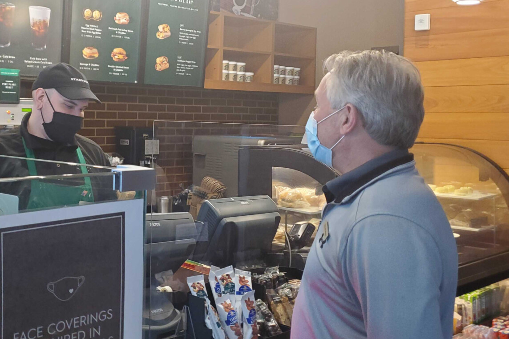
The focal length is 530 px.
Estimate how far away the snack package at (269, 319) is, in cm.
169.4
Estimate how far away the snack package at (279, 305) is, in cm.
176.1
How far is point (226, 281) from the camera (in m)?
1.64
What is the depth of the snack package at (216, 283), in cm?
161.5
